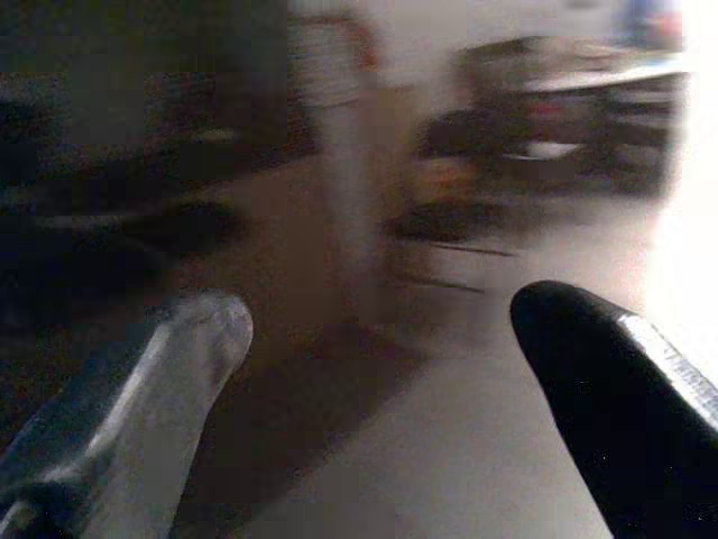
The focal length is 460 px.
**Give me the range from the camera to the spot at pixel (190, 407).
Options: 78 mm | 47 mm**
78 mm

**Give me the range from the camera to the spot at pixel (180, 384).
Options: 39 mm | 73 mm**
73 mm

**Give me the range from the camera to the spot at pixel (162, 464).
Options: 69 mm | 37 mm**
69 mm

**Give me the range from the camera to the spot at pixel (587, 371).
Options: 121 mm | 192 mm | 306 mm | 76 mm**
76 mm

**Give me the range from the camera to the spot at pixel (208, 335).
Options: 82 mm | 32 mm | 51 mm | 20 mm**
82 mm

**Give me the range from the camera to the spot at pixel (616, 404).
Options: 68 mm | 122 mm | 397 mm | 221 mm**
68 mm

